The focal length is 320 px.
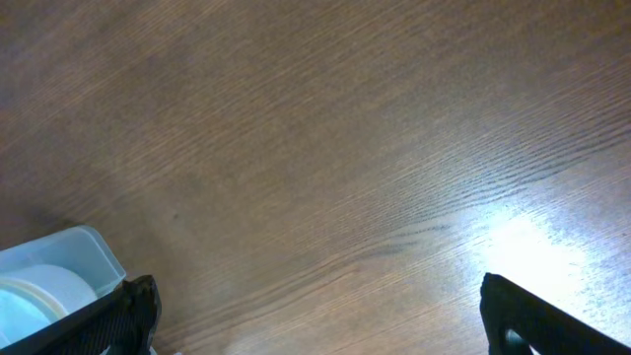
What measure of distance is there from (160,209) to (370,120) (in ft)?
0.722

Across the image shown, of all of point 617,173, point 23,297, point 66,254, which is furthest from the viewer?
point 66,254

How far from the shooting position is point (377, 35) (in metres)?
0.271

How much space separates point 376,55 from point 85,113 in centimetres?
27.5

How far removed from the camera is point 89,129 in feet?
0.994

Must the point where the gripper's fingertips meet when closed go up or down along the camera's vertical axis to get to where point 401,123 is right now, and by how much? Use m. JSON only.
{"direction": "up", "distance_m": 0.082}

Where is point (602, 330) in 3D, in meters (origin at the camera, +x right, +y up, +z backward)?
(0.285, -0.152, -0.312)

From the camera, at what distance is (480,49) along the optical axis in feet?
0.881

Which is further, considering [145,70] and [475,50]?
[145,70]

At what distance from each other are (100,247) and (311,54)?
0.935ft

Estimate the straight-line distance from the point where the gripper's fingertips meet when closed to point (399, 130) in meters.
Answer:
0.220

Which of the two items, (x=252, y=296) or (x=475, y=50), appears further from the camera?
(x=252, y=296)

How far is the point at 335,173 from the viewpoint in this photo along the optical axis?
29.7 cm

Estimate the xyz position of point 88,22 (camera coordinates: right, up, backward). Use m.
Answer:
(-0.201, 0.138, -0.284)

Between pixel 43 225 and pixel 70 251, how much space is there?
45 mm

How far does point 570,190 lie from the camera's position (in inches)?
11.30

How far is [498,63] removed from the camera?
0.885 feet

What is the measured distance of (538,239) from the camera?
298 millimetres

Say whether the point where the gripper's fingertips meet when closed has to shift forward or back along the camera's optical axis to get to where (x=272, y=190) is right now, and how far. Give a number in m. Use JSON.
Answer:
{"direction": "forward", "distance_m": 0.209}

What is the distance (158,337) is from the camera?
346 millimetres

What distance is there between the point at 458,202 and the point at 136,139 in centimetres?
30.9

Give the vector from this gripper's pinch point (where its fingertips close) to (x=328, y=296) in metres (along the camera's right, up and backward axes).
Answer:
(0.017, -0.087, -0.228)

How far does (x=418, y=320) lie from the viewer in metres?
0.322

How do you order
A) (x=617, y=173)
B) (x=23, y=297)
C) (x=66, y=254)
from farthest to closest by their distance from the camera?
(x=66, y=254), (x=617, y=173), (x=23, y=297)

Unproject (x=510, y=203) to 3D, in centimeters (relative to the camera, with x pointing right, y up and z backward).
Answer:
(18.2, -2.5, -29.3)

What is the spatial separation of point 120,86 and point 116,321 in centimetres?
27.7
